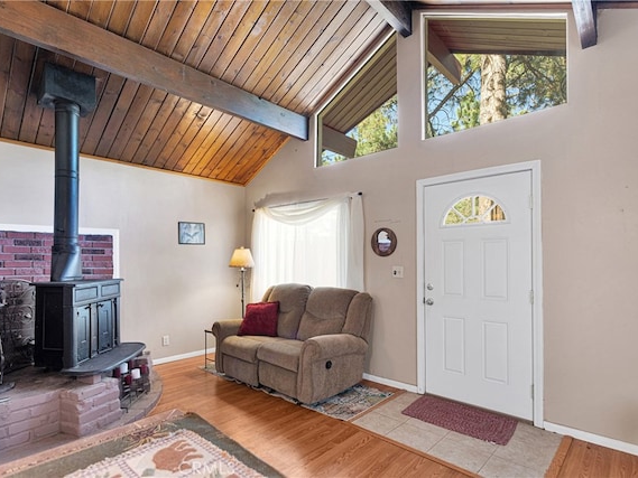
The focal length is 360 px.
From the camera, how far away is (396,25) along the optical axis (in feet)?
11.1

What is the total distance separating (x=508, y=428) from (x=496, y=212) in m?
1.61

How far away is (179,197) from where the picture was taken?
454cm

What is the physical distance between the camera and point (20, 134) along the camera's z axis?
10.8ft

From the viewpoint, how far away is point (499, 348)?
9.58 ft

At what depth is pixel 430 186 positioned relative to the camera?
333 centimetres

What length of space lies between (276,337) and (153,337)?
1.56m

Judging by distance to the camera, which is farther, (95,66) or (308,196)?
(308,196)

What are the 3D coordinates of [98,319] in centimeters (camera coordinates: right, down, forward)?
(-188, 69, 305)

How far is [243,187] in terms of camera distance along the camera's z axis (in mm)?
5274

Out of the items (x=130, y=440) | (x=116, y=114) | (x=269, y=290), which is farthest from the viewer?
(x=269, y=290)

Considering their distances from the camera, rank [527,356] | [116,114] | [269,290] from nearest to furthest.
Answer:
[527,356]
[116,114]
[269,290]

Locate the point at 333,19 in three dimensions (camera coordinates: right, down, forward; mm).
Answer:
(128, -1977, 3283)

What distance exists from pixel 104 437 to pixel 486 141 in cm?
354

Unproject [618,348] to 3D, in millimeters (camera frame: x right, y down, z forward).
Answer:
(1952, 717, 2439)

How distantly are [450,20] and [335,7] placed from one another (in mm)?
1068

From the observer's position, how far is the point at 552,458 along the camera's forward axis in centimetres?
230

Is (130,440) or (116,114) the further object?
(116,114)

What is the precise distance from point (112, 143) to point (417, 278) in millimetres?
3388

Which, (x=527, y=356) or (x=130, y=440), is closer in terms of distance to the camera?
(x=130, y=440)

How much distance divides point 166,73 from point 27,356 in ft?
8.88

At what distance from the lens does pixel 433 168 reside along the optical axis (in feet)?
10.9

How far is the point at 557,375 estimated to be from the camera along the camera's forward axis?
2.65 metres
